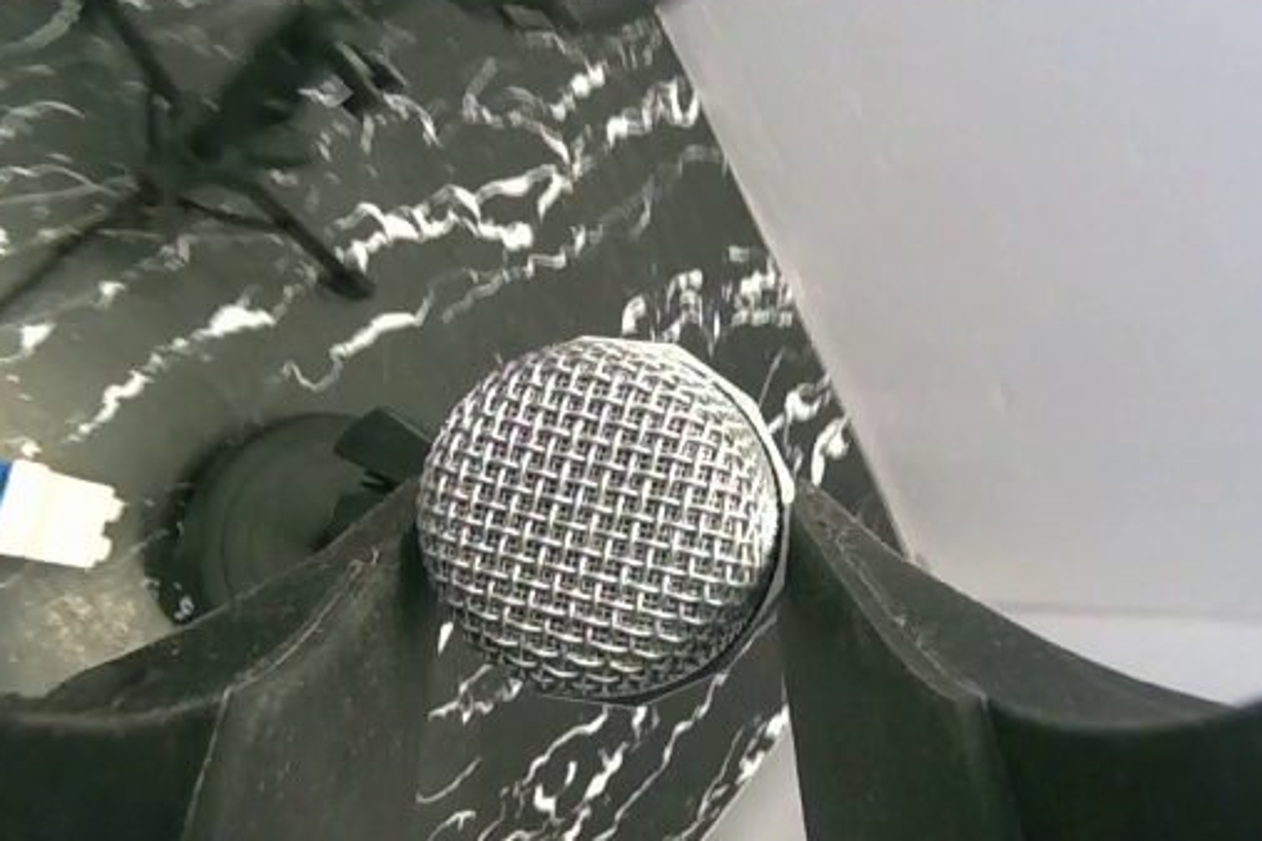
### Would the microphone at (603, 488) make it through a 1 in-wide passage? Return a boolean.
False

